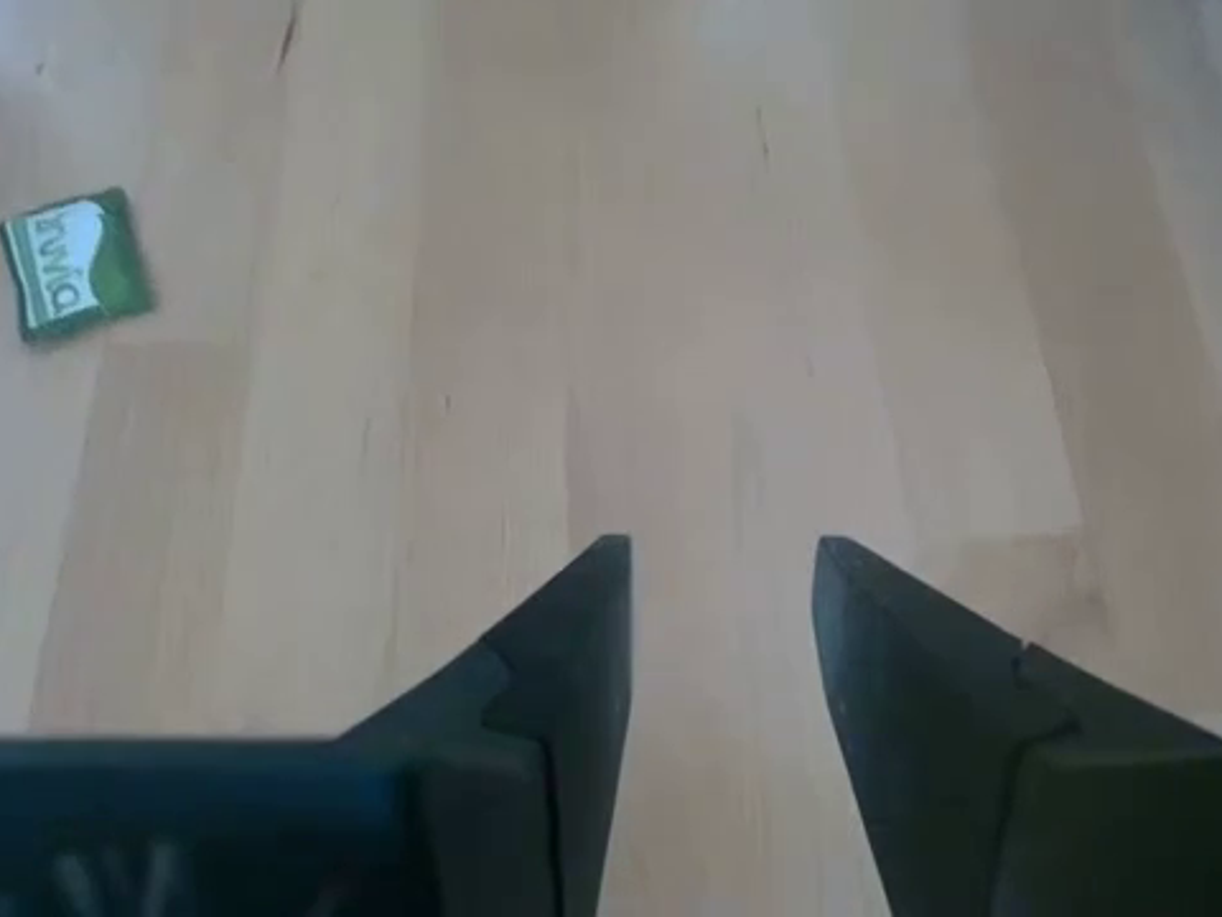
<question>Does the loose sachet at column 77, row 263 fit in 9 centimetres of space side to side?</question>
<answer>Yes.</answer>
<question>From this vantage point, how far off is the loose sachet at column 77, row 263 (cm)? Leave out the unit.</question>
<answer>25.8</answer>
